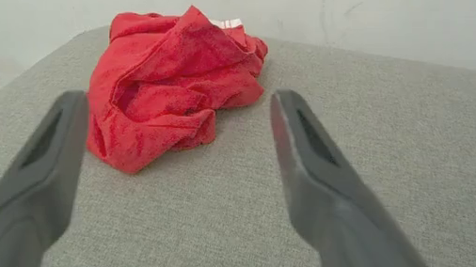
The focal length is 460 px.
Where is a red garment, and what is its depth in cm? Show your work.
Position in the image: (180, 66)
Edge pixels: (147, 165), (203, 15)
Span in the image = √((203 - 147)² + (165 - 15)²) = 160 px
Physical span ≈ 11.6 cm
Distance from the camera = focal length × physical span / span in the image = 460 × 11.6 / 160 = 33.4 cm
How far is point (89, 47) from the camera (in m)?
0.535
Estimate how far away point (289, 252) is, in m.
0.258
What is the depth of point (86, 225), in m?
0.284
